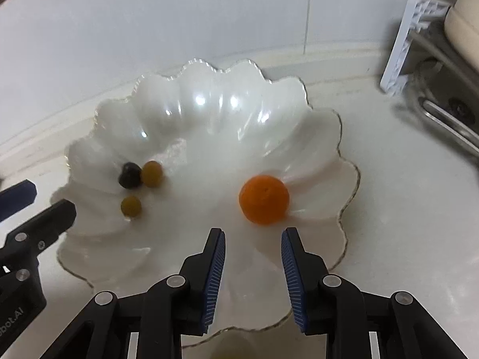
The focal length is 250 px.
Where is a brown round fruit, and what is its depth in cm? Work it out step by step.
Location: (151, 174)
Opposite edges: (151, 160), (151, 187)
Span in pixels = 187 - 160 = 27 px
True span ≈ 2.9 cm
Depth = focal length × true span / span in pixels = 250 × 2.9 / 27 = 26.9 cm
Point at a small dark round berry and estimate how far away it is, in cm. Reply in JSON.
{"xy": [129, 178], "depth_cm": 24.1}
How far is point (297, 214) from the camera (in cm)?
21.5
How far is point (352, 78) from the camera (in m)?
0.353
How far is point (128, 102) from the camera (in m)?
0.258
